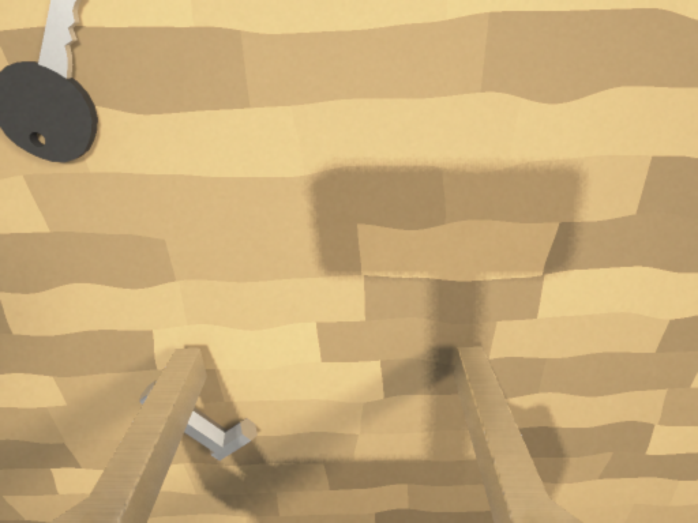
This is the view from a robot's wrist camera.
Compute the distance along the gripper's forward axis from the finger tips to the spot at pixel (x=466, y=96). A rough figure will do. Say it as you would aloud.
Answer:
one centimetre
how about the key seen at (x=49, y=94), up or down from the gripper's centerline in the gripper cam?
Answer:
up
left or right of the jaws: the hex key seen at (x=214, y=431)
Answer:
left
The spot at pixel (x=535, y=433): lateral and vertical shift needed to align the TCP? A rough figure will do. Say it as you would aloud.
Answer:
right: eight centimetres; down: four centimetres
